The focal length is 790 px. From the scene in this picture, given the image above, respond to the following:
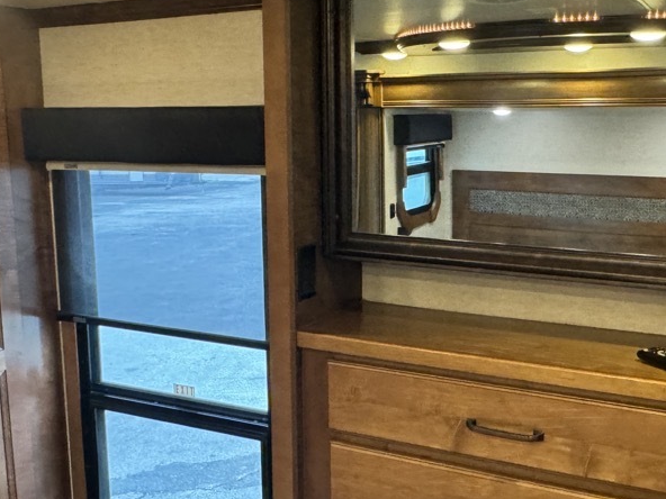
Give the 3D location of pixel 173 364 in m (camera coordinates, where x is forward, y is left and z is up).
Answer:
(2.35, 0.46, -0.34)

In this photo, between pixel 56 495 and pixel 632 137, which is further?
pixel 56 495

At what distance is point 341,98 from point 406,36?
20 cm

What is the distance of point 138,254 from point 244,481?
73 centimetres

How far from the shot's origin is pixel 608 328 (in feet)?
5.72

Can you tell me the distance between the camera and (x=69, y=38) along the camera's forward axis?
92.0 inches

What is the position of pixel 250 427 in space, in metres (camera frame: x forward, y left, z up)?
(2.22, 0.23, -0.49)

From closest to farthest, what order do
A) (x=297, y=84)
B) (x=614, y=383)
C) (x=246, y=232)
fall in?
(x=614, y=383) → (x=297, y=84) → (x=246, y=232)

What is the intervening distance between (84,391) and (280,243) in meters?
1.07

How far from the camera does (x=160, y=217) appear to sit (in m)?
2.32

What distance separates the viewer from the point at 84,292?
2.44 meters

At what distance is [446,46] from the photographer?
1.70 metres

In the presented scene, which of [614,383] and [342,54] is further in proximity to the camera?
[342,54]

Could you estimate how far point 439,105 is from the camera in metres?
1.71

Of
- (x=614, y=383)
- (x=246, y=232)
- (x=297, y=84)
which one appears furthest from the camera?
(x=246, y=232)

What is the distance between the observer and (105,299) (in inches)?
95.4

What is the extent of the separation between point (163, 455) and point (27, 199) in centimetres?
87

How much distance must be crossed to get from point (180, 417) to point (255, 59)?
1042 millimetres

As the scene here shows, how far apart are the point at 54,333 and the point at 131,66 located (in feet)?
2.77

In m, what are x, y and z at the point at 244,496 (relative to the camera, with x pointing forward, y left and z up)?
(2.35, 0.26, -0.72)

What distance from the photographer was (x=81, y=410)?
2.49 metres

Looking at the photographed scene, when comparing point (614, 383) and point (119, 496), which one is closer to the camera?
point (614, 383)

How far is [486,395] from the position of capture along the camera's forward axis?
5.16ft
